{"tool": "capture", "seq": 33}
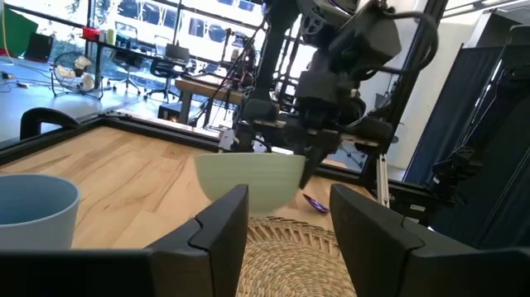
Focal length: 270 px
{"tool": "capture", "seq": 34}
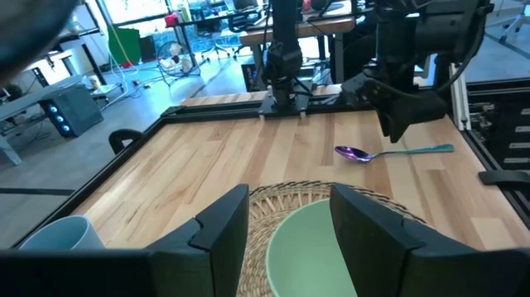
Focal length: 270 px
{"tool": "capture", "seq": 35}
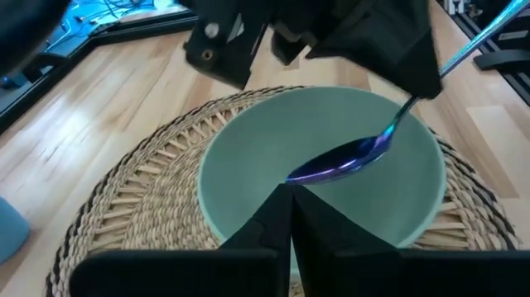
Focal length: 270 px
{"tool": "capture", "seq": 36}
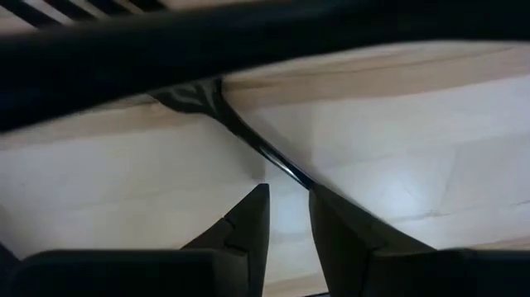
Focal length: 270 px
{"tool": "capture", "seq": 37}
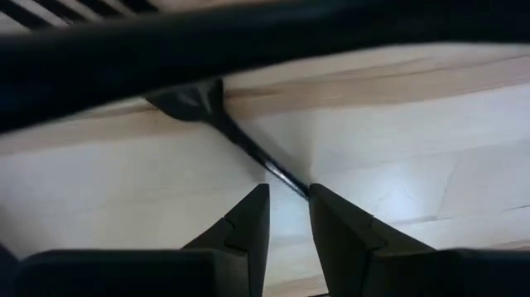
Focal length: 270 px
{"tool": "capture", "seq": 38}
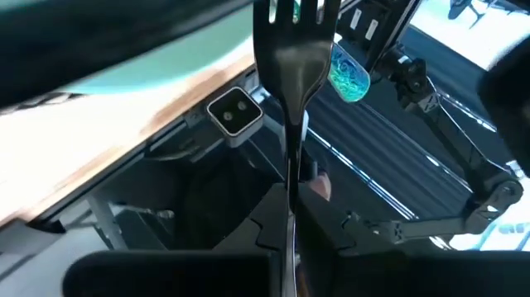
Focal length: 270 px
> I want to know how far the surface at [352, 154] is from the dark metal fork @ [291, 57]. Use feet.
Roughly 6.2 ft.
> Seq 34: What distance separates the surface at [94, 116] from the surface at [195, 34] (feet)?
They're about 7.0 ft apart.
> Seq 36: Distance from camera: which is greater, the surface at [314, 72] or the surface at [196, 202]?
It's the surface at [196, 202].
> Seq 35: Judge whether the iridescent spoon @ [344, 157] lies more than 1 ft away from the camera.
no
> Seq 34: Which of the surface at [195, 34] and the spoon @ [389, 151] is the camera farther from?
My answer is the surface at [195, 34].
